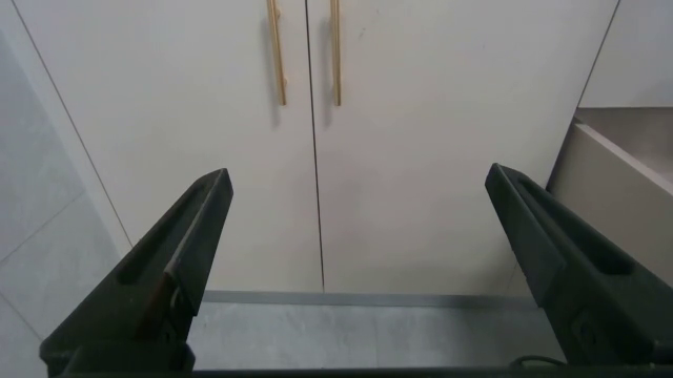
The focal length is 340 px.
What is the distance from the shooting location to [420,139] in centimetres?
52.6

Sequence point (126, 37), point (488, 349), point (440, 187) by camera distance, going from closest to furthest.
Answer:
point (126, 37) → point (440, 187) → point (488, 349)

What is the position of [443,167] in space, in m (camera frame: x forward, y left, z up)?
(0.553, -0.170, 0.042)

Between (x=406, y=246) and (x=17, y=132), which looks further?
(x=406, y=246)

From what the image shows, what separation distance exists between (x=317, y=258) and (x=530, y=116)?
437mm

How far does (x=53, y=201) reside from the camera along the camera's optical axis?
53.9cm

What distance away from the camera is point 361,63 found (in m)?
0.46

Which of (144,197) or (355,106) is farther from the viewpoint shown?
(144,197)

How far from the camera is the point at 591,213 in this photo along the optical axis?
47.6cm

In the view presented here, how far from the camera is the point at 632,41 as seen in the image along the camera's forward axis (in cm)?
44.0

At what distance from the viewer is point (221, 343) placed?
2.498ft

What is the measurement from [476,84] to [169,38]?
16.50 inches

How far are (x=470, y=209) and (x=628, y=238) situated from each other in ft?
0.73

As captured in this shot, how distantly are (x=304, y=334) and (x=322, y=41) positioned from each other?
610mm

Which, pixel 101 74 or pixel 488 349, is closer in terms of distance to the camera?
pixel 101 74

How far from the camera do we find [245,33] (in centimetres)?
44.7

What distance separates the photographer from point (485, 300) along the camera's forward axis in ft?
2.55

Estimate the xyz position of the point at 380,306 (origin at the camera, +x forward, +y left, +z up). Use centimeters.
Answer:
(81.4, -10.2, -26.4)

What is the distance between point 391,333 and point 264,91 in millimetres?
579

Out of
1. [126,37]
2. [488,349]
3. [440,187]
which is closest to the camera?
[126,37]

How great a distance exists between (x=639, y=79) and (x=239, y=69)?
0.55 m

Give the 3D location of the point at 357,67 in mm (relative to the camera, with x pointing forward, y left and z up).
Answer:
(468, -27, 172)

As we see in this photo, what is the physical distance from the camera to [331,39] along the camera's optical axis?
44.8 centimetres
